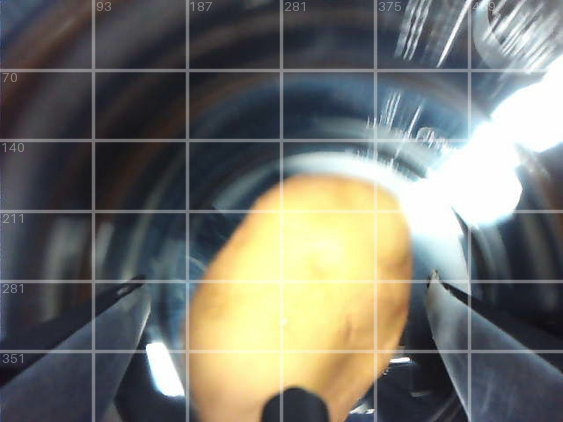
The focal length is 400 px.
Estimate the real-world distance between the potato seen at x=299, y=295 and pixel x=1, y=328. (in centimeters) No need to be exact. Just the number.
10

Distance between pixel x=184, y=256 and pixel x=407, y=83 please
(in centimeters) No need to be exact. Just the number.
13

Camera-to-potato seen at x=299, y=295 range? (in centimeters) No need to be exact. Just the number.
10

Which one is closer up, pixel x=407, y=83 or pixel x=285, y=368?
pixel x=285, y=368

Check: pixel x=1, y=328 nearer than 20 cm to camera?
yes

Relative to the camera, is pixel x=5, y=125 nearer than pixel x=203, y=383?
no

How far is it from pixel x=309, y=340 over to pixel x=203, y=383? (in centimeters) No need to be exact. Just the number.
3

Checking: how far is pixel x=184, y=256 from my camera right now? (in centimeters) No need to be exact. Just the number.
19

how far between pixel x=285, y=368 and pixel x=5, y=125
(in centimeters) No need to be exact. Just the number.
11

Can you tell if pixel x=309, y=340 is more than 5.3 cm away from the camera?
yes

